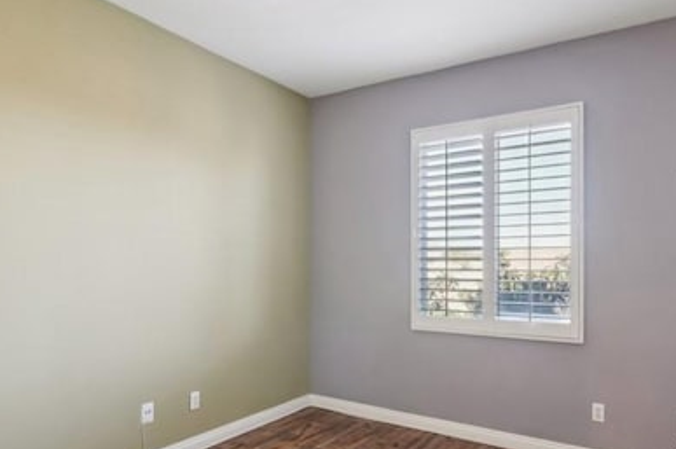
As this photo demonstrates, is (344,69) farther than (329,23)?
Yes

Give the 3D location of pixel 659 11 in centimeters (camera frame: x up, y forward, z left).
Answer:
(123, 251, -188)

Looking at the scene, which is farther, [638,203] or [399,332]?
[399,332]

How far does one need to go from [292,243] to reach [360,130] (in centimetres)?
114

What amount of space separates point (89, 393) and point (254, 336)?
1.20 meters

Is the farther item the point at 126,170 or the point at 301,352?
the point at 301,352

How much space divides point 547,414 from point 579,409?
0.21 meters

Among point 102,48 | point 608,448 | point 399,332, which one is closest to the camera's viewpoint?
point 608,448

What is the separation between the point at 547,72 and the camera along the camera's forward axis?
299cm

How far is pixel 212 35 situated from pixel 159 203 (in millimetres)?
1167

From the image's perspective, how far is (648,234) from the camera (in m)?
2.48

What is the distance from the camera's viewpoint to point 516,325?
2.92m

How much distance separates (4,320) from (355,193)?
96.7 inches

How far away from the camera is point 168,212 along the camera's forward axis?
3163 mm

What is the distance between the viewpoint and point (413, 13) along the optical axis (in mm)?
2800

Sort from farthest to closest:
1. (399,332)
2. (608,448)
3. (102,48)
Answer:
1. (399,332)
2. (102,48)
3. (608,448)

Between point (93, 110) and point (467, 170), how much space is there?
2.36 metres

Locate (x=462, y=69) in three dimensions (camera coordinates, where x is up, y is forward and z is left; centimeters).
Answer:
(115, 341, -96)

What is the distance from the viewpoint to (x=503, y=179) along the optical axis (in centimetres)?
307

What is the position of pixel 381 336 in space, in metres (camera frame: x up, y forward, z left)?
(-0.94, 3.65, -0.38)

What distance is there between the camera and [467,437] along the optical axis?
121 inches

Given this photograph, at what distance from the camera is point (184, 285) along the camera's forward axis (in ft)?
10.5

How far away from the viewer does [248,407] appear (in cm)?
352
